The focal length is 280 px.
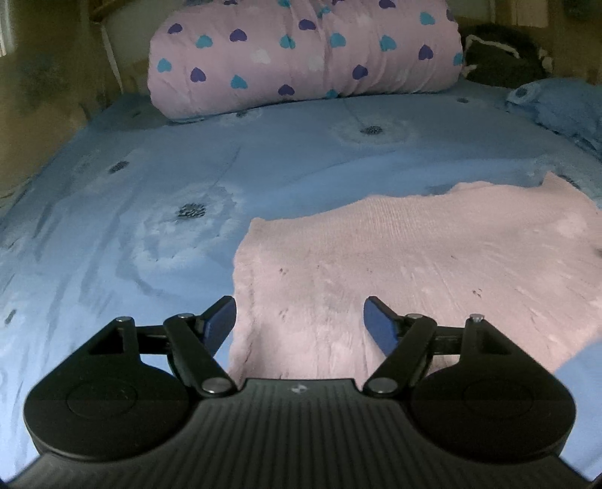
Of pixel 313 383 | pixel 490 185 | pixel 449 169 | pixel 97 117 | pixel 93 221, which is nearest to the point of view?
pixel 313 383

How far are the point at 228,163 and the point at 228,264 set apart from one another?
0.250 meters

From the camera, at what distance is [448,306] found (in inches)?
7.72

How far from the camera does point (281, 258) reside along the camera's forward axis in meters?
0.266

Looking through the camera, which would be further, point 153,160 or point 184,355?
point 153,160

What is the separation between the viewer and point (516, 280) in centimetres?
20.5

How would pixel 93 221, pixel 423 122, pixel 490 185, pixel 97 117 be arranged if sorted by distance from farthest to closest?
pixel 97 117, pixel 423 122, pixel 93 221, pixel 490 185

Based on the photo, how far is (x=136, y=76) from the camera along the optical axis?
1.095 metres

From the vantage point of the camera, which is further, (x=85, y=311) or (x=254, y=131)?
(x=254, y=131)

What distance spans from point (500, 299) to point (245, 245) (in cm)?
24.3

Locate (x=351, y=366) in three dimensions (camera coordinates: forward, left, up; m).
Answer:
(0.164, -0.032, -0.082)

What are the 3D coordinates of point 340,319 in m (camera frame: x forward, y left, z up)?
(0.194, -0.028, -0.059)

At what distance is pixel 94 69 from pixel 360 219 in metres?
1.454

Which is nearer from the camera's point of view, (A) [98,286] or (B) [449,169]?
(A) [98,286]

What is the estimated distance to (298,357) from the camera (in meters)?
0.173

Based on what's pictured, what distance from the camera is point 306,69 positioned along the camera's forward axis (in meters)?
0.605

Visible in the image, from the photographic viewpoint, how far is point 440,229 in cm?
28.1

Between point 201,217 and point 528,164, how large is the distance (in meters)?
0.533

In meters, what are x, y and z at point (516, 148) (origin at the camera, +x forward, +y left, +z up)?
(0.405, -0.413, 0.170)

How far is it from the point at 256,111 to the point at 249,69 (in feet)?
0.394

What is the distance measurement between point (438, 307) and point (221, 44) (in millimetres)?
716

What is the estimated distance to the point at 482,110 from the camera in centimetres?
56.7

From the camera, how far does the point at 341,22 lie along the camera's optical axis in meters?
0.536
